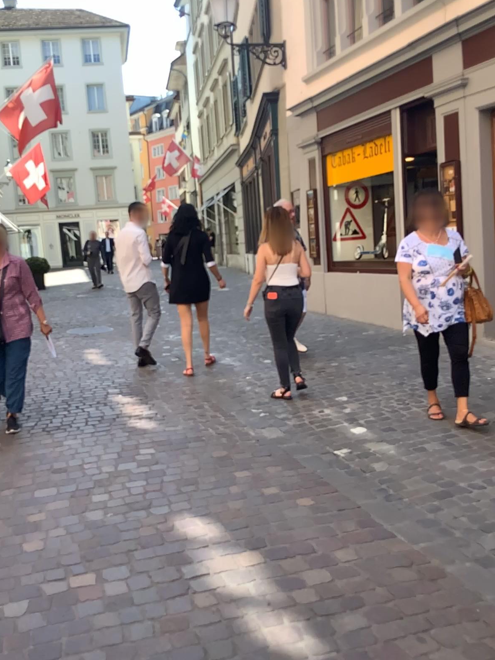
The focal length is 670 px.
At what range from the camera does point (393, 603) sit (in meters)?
2.45

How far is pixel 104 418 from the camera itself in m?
4.97

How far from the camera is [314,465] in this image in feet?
12.8

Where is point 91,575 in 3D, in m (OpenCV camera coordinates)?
(-0.63, 0.99, 2.70)

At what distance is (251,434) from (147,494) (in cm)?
117

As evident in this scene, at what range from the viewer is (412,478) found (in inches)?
143

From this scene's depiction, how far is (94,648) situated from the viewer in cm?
223

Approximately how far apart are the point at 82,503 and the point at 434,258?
2.65 meters

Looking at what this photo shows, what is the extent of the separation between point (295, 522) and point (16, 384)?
2.61m

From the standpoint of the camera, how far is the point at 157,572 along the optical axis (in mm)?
2703

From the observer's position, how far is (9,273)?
4.86 meters

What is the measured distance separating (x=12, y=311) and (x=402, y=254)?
9.16 feet

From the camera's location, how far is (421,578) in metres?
2.62

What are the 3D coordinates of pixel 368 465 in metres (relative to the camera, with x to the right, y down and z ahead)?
(0.69, 0.78, 3.87)

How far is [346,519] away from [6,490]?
1855 mm

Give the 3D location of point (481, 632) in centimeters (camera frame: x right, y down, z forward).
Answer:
(78, 101, 226)

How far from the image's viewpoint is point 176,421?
16.0 feet
